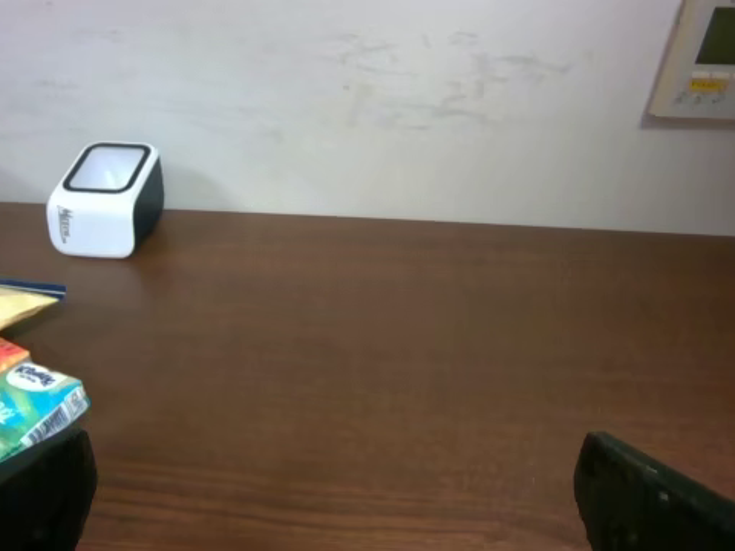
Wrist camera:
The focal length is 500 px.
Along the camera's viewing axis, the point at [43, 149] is 58.9 centimetres out.
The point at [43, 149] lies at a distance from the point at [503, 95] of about 55.9 centimetres.
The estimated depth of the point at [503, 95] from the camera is 57.2 centimetres.
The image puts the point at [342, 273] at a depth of 50.3 centimetres.
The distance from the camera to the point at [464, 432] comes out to 32.9 centimetres.
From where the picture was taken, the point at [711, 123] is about 59.4 centimetres away.
